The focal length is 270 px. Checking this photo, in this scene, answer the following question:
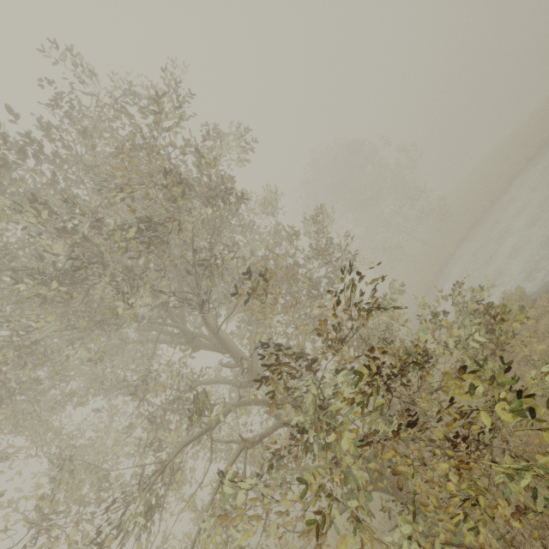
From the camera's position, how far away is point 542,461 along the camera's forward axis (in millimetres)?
3002

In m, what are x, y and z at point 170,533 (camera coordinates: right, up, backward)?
(-2.02, -5.02, -5.31)

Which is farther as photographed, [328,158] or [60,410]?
[328,158]

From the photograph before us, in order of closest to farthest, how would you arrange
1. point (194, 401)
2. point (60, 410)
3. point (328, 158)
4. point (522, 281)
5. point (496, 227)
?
point (194, 401) → point (60, 410) → point (522, 281) → point (496, 227) → point (328, 158)

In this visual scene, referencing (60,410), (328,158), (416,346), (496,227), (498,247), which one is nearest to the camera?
(416,346)

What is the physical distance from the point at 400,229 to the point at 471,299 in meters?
25.0

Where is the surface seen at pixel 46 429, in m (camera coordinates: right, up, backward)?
(-4.88, -3.32, -5.88)

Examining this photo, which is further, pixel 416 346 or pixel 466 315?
pixel 466 315

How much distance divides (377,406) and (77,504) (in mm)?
6189

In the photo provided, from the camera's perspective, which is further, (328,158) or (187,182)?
(328,158)

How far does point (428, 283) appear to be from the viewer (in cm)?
2372

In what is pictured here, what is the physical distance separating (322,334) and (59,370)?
224 inches

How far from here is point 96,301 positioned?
199 inches

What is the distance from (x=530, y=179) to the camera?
20.3m

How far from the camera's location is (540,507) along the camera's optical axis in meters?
2.70

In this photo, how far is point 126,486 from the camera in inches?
246

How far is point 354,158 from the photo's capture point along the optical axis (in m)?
29.5

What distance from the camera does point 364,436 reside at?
2766 mm

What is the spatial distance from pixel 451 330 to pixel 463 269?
58.9 feet

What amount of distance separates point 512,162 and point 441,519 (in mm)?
32921

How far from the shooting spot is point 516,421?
3.33m
